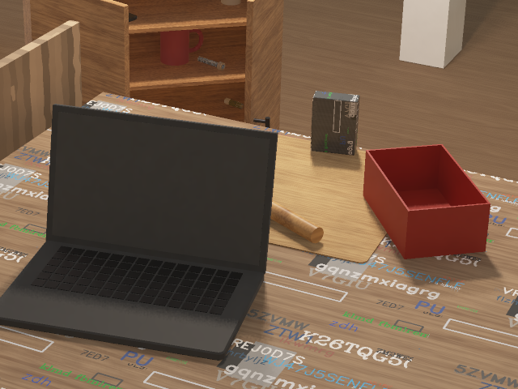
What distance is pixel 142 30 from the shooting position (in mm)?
3197

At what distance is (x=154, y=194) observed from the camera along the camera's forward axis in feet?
6.560

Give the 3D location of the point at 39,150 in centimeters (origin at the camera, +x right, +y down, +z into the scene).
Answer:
(-35.3, -7.1, 234.3)

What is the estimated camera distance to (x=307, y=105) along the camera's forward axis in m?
4.221

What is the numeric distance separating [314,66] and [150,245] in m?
2.538

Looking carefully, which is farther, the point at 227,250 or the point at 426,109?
the point at 426,109

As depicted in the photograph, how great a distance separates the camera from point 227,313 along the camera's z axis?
1891 millimetres

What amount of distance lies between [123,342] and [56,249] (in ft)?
0.823

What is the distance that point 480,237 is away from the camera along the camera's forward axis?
2.063 meters

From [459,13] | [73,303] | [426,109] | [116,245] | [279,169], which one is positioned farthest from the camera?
[459,13]

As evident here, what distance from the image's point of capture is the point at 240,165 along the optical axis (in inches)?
77.24

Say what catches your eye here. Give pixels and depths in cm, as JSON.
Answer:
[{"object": "laptop", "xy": [149, 232], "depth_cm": 201.3}, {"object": "box", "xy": [334, 122], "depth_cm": 233.0}]

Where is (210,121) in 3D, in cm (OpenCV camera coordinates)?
(-8.1, -12.4, 246.2)

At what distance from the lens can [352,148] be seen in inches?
92.28

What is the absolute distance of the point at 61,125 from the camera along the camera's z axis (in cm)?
201.1

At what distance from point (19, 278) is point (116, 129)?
0.242 metres

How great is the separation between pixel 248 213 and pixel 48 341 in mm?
327
